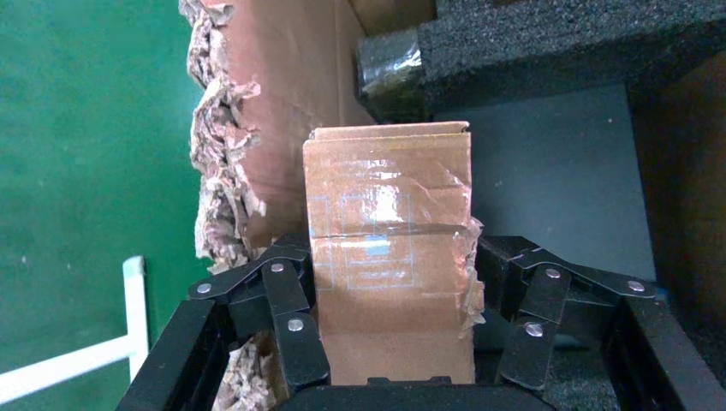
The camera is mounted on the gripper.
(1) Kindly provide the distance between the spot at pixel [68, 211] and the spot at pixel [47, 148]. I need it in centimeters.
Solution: around 7.6 cm
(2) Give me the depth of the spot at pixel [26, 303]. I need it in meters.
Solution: around 0.430 m
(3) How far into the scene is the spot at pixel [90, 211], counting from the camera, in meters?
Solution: around 0.405 m
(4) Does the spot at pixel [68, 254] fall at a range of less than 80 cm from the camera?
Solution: yes
